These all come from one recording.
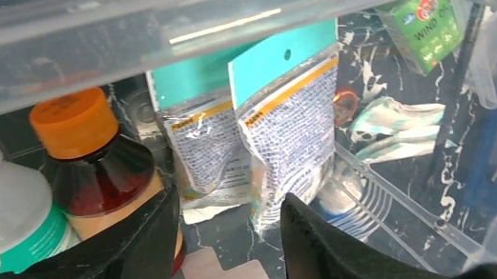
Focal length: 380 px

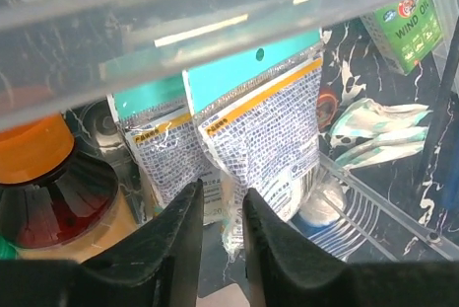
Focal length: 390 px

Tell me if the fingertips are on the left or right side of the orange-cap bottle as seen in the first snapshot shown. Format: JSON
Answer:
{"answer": "right"}
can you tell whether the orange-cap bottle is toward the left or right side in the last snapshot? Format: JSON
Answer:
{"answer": "left"}
